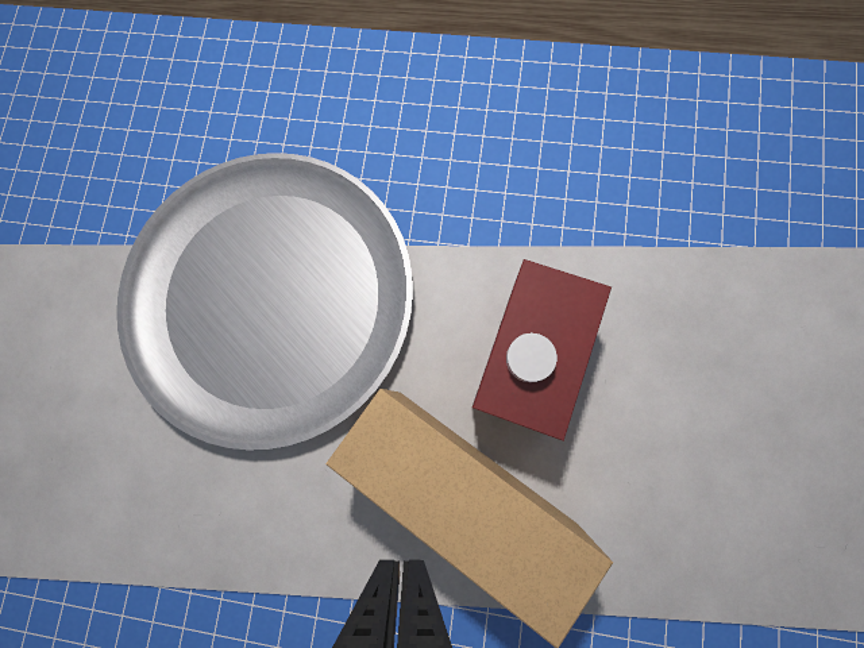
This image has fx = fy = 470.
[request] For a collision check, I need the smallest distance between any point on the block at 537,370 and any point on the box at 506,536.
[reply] about 0.7 in
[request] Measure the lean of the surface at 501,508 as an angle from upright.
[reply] about 90°
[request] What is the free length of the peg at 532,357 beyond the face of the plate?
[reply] about 0.4 in
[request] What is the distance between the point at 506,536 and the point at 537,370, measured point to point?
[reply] about 3.0 in
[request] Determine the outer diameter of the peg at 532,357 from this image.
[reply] about 0.9 in
